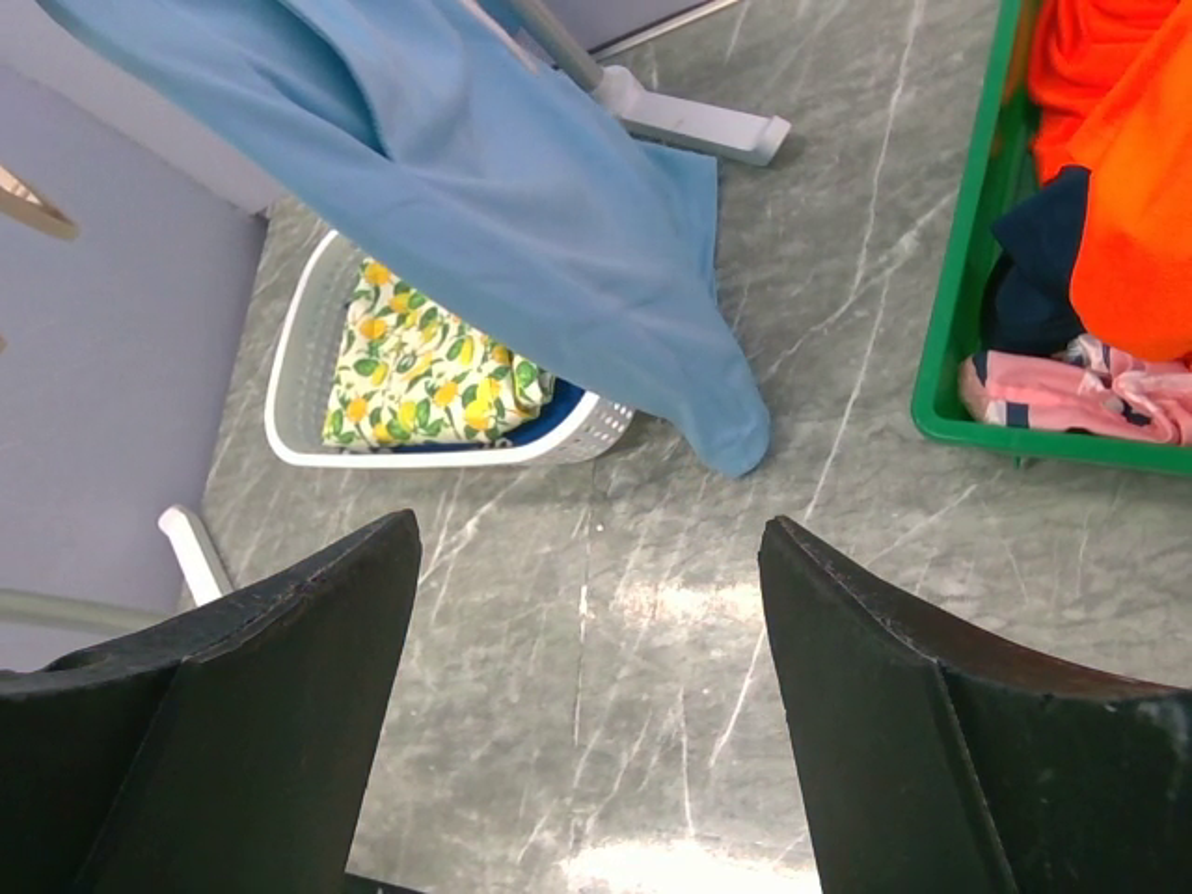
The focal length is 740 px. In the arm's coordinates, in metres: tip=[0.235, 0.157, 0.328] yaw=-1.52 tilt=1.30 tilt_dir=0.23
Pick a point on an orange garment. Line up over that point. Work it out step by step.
Orange garment: pixel (1127, 135)
Going straight down, the gripper lands at: (905, 657)
Gap right in the image ≈ 0.135 m
Gap up in the image ≈ 0.176 m
Image right, in the arm's axes = (cos(yaw), sin(yaw)) = (cos(-1.52), sin(-1.52)) = (0.051, -0.999)
Image up, in the arm's axes = (-sin(yaw), cos(yaw)) = (0.999, 0.051)
Move = gap right × image right + gap up × image up = 0.135 × (0.051, -0.999) + 0.176 × (0.999, 0.051) = (0.183, -0.126) m
Goal = tip + move = (0.235, 0.157) + (0.183, -0.126) = (0.418, 0.031) m
Distance to move = √(0.183² + (-0.126)²) = 0.222 m
Already lined up (within 0.02 m)? 0.222 ≥ 0.02, so no
